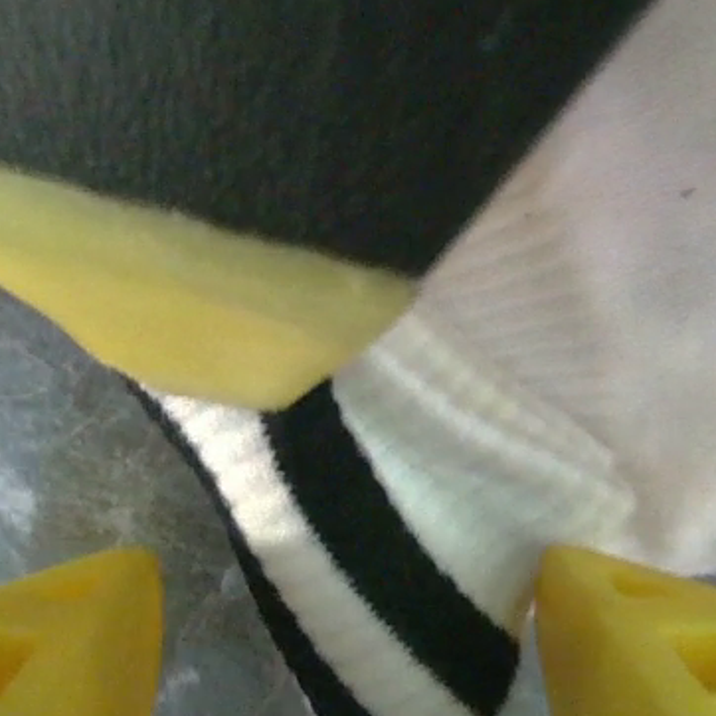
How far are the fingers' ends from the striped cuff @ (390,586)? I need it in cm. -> 1.3
